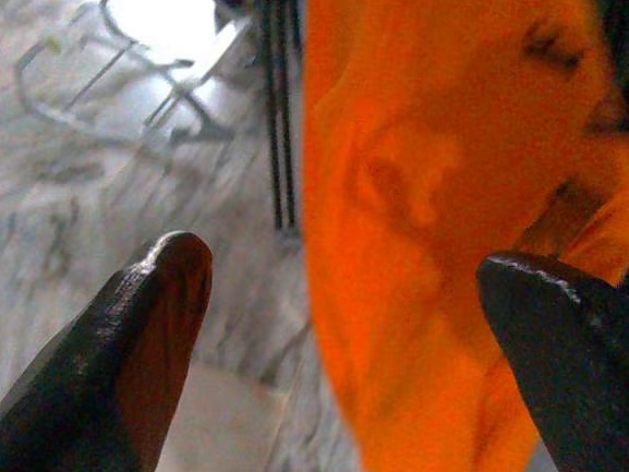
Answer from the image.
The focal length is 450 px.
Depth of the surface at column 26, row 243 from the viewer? Approximately 93.8 cm
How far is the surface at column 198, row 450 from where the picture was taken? Approximately 69.0 cm
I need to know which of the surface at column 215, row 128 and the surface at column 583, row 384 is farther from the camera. The surface at column 215, row 128
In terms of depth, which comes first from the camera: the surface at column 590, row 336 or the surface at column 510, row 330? The surface at column 590, row 336
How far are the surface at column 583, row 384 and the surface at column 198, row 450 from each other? Approximately 73.3 cm
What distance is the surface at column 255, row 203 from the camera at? Approximately 99.0 cm
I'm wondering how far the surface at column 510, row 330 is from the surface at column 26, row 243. Approximately 107.2 cm
